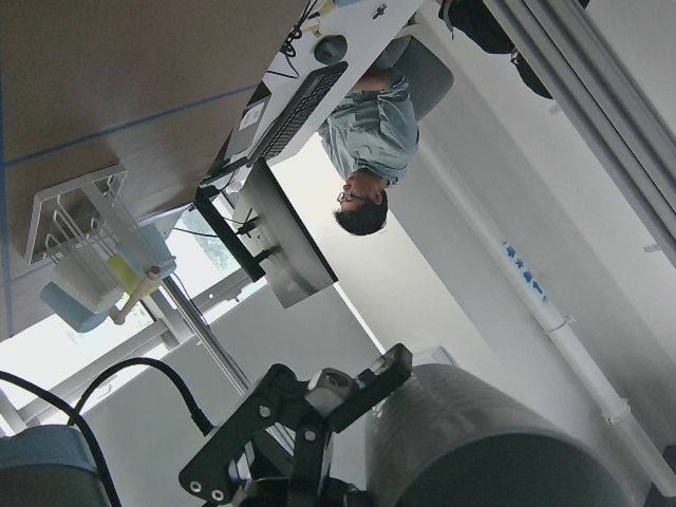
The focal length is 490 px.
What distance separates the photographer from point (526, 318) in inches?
101.87

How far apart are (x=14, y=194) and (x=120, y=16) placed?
0.297 metres

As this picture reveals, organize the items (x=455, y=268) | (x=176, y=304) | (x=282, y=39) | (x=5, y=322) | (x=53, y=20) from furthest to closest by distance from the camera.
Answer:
(x=455, y=268) → (x=176, y=304) → (x=5, y=322) → (x=282, y=39) → (x=53, y=20)

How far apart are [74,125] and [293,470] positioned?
0.522 meters

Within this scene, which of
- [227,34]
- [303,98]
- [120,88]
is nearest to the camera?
[120,88]

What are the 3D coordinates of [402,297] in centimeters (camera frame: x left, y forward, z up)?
(-35.1, 267.6, -22.4)

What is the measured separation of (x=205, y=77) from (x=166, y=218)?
1.706 ft

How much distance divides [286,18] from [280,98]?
1.872 feet

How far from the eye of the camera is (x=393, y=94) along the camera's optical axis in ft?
6.039

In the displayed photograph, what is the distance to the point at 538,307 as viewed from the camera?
253.2 centimetres

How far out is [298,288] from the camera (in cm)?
126.3

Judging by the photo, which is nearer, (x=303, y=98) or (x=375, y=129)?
(x=303, y=98)

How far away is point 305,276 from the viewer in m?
1.170

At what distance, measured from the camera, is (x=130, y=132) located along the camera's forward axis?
668 millimetres

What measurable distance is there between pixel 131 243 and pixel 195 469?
1.733 feet

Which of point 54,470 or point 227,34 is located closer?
point 54,470

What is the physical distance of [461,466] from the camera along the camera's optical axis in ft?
0.660

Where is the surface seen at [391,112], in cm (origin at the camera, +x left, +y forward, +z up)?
(-19.8, 184.2, 54.0)

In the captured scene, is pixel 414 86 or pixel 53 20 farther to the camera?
pixel 414 86

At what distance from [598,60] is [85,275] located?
677 mm

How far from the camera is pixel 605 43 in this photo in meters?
0.459

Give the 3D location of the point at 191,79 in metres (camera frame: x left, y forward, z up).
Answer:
(0.194, 0.650, 0.234)

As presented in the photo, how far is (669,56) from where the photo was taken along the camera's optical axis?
6.515 feet
